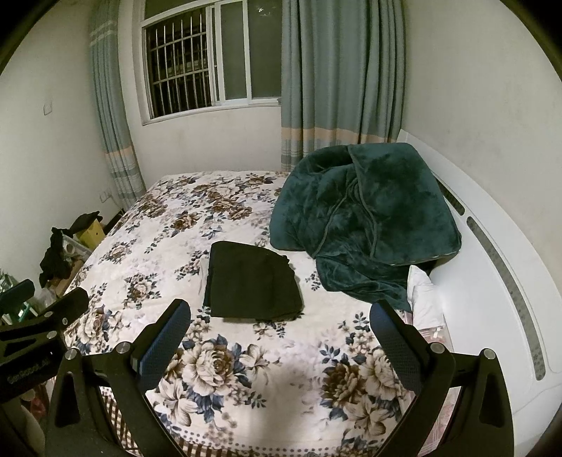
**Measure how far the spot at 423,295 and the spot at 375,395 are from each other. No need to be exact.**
45 cm

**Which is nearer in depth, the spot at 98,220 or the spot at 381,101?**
the spot at 381,101

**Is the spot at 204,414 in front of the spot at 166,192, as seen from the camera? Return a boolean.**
true

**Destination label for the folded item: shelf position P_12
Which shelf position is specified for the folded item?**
P_12

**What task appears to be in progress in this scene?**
A gripper appears to be approaching a dark folded cloth, possibly to pick it up or unfold it.

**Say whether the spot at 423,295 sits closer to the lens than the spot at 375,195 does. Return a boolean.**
true

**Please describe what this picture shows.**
The picture shows a bedroom viewed from behind black gripper jaws, with a floral-patterned bed, a dark folded cloth, a bunched teal blanket, and a window with curtains.

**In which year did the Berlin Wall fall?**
The Berlin Wall fell in 1989.

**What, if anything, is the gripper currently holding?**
Nothing

